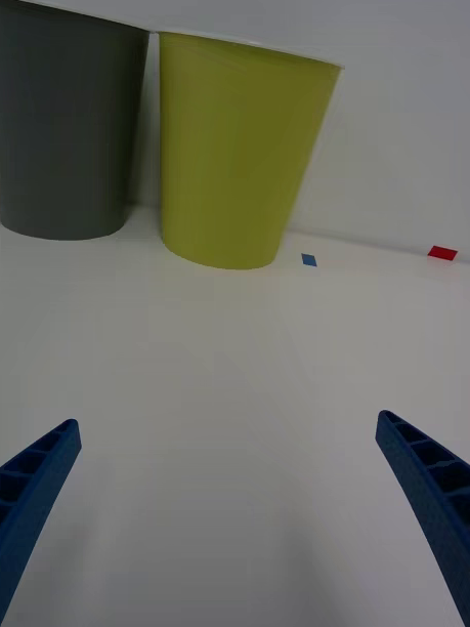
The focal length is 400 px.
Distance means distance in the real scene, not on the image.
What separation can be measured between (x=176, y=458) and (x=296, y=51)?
0.514 m

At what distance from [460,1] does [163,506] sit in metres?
0.635

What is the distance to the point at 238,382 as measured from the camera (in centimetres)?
32.0

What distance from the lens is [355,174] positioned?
60.5 cm

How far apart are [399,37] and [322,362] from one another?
1.440 feet

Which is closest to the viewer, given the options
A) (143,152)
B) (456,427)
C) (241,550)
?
(241,550)

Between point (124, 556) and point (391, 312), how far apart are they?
38.4cm

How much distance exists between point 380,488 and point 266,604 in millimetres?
107

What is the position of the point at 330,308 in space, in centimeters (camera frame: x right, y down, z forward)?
(10.7, -0.5, 45.4)

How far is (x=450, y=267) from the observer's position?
650mm

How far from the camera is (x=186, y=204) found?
1.499 ft

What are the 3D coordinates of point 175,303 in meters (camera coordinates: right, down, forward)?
(-0.060, -0.010, 0.402)

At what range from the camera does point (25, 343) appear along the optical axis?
31.1 centimetres

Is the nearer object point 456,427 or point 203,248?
point 456,427

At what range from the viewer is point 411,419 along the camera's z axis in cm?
31.9

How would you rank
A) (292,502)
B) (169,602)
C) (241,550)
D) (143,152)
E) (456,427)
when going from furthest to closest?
(143,152), (456,427), (292,502), (241,550), (169,602)

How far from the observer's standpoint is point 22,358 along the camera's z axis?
29.7 centimetres

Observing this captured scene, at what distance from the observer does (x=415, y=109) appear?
55.2 centimetres

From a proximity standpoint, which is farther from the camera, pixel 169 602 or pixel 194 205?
pixel 194 205

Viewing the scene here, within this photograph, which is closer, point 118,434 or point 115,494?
point 115,494

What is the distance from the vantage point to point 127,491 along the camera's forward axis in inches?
8.83

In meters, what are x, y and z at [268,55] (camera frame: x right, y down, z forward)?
(0.030, -0.231, 0.356)

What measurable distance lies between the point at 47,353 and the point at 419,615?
28.3 cm
